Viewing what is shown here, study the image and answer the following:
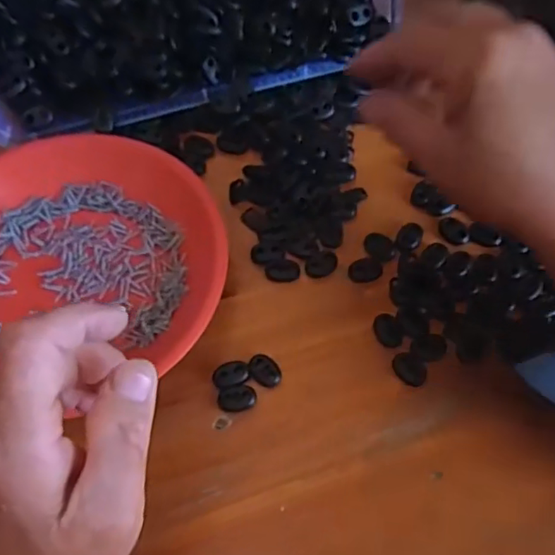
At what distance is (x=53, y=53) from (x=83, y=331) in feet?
0.93

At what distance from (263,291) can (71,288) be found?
0.12 m

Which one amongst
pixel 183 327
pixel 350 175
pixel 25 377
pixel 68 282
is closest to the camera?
pixel 25 377

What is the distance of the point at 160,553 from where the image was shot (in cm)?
28.3

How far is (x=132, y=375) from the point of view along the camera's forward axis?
0.698ft

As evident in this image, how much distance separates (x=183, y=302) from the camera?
35.1 cm

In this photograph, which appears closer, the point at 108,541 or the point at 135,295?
the point at 108,541

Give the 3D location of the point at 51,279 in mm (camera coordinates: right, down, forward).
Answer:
(-144, 2, 372)

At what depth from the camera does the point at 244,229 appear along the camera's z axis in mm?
386

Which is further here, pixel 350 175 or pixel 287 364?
pixel 350 175

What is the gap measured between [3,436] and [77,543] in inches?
1.75

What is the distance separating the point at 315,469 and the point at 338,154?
0.724 ft

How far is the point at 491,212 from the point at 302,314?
5.58 inches

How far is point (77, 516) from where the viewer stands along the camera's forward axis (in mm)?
188

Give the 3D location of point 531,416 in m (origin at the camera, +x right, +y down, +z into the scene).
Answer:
(0.147, 0.080, 0.311)

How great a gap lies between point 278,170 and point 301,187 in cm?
2.1

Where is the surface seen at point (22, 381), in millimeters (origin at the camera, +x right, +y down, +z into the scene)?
(-83, 34, 186)

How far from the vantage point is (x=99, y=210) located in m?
0.40

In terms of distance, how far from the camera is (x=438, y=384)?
32.6 cm

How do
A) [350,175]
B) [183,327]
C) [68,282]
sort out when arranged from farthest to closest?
[350,175], [68,282], [183,327]

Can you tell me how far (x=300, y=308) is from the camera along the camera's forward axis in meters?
0.36

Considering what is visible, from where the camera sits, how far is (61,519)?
186 millimetres
